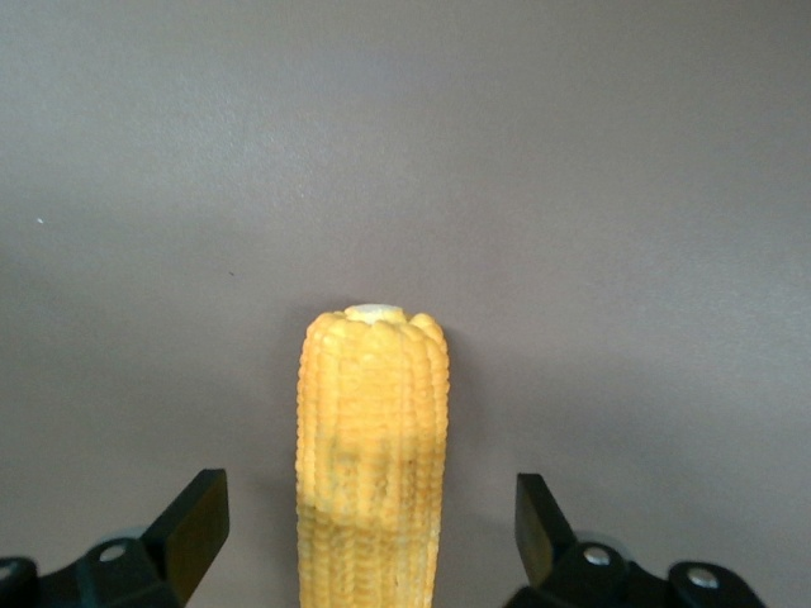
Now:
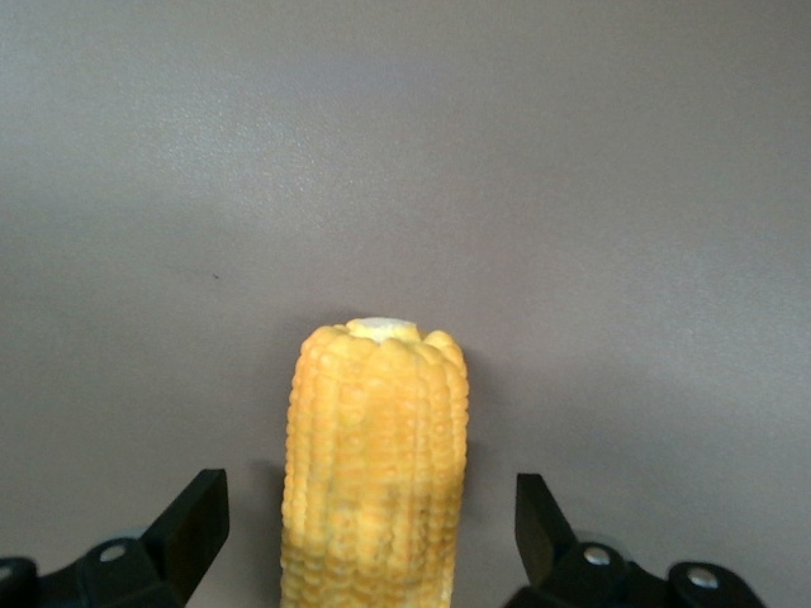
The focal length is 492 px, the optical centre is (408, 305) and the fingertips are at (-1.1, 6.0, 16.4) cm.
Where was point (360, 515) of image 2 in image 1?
[359, 465]
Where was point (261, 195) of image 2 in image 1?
[268, 202]
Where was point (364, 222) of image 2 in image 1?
[357, 222]
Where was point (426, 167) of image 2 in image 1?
[409, 173]
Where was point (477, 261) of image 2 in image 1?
[456, 253]
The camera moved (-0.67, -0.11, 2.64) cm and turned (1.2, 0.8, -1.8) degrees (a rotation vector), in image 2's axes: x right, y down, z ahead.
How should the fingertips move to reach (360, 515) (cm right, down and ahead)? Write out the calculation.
In image 1: (359, 465)
Lens distortion: small
Without the rotation = (359, 465) rotated by (-1.2, -0.8, 1.8) degrees = (346, 475)
Parallax in y = 475 − 515 = -40 px
Pixels from centre = 475 − 305 = 170 px
Depth = (focal length × move down − pixels from centre × move ahead) / parallax = (492 × (-0.11) − 170 × 2.64) / (-40) = (-54.12 − 448.8) / (-40) = -502.92 / (-40) = 12.6 cm
Right of the camera = (x − centre x) × depth / focal length = (360 − 408) × 12.6 / 492 = -1.2 cm
Down from the camera = (y − centre y) × depth / focal length = (515 − 305) × 12.6 / 492 = 5.4 cm
Offset = (right, down, depth) − fingertips = (-1.2, 5.4, 12.6) − (-1.1, 6.0, 16.4) = (-0.1, -0.6, -3.8) cm
Between the fingers? maybe
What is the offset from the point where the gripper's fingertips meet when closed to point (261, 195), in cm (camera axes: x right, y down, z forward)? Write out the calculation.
In image 1: (268, 202)
Lens distortion: small
Without the rotation = (268, 202) rotated by (-1.2, -0.8, 1.8) degrees = (264, 208)
Parallax in y = 208 − 195 = 13 px
Pixels from centre = 208 − 305 = -97 px
Depth = (focal length × move down − pixels from centre × move ahead) / parallax = (492 × (-0.11) − (-97) × 2.64) / 13 = (-54.12 − (-256.08)) / 13 = 201.96 / 13 = 15.5 cm
Right of the camera = (x − centre x) × depth / focal length = (261 − 408) × 15.5 / 492 = -4.6 cm
Down from the camera = (y − centre y) × depth / focal length = (195 − 305) × 15.5 / 492 = -3.5 cm
Offset = (right, down, depth) − fingertips = (-4.6, -3.5, 15.5) − (-1.1, 6.0, 16.4) = (-3.5, -9.5, -0.9) cm
Between the fingers? no
